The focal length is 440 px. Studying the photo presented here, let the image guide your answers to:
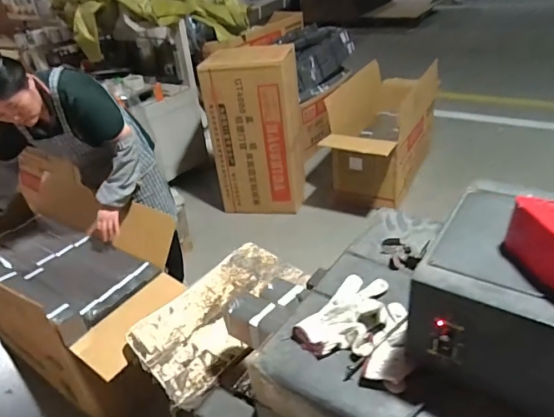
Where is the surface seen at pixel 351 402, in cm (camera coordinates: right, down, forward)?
(11.0, 28.6, 65.5)

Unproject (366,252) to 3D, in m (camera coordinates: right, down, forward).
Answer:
(0.191, 0.094, 0.936)

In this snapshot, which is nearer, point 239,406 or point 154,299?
point 239,406

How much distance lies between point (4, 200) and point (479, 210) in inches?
75.83

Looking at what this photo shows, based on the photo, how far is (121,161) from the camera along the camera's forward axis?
1.736m

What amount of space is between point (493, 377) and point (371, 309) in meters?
0.223

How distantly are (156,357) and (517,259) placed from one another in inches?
40.61

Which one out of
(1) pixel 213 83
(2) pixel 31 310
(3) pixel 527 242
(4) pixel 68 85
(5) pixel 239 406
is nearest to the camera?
(3) pixel 527 242

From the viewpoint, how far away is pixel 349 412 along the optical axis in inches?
25.28

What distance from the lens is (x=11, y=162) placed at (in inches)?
70.75

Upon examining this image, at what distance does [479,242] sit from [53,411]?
180.3 centimetres

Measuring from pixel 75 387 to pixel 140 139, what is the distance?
1.030 meters

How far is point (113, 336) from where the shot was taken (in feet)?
4.901

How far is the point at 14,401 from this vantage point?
193.5 cm

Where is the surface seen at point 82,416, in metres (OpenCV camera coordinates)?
(-0.728, 0.779, 1.647)

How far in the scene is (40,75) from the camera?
61.41 inches

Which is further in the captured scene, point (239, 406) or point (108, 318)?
point (108, 318)

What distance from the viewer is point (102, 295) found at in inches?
63.31

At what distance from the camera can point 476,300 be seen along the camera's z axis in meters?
0.558

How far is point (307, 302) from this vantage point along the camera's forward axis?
842 mm

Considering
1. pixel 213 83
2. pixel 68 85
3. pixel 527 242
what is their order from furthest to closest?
pixel 213 83 > pixel 68 85 > pixel 527 242

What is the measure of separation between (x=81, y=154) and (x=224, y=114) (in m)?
1.112

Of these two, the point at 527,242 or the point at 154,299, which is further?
the point at 154,299
